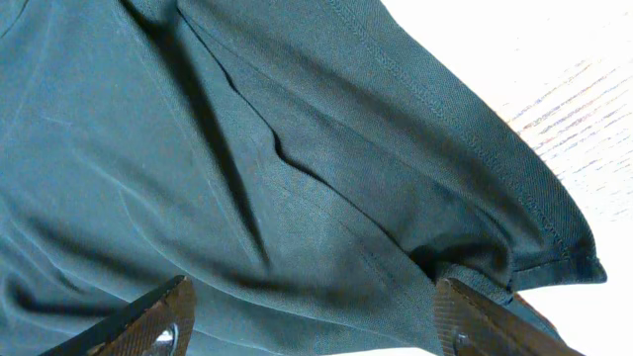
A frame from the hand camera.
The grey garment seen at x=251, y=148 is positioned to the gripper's left.
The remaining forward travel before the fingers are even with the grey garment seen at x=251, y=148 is 12cm.
